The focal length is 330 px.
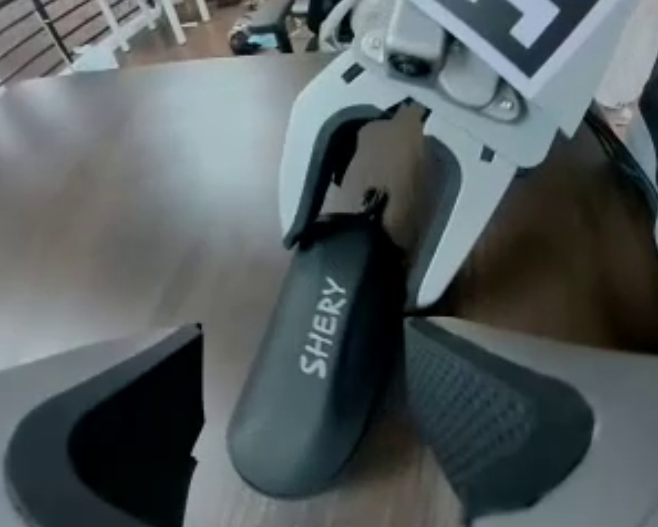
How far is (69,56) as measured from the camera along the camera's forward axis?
2.02m

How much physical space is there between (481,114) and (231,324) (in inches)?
8.09

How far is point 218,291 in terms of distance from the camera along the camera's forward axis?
254 millimetres

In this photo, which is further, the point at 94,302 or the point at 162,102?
the point at 162,102

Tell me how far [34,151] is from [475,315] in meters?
0.60

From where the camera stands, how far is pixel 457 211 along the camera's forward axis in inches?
6.14

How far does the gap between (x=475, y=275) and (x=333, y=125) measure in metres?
0.15

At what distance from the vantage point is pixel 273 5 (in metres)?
0.66

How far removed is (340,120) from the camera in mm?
157

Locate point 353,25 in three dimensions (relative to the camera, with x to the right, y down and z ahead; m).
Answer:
(0.073, -0.595, 0.703)

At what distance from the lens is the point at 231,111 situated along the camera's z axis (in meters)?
0.37

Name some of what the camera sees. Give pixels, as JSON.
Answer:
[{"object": "case", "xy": [320, 359]}]

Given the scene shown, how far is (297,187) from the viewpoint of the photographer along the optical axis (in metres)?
0.18

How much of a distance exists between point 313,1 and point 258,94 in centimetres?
72.5

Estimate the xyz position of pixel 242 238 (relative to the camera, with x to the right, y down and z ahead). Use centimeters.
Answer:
(-7.1, -1.9, 27.5)

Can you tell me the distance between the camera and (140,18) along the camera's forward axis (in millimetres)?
2488

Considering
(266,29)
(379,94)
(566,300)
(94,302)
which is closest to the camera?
(379,94)

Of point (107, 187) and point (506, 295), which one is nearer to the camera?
point (506, 295)
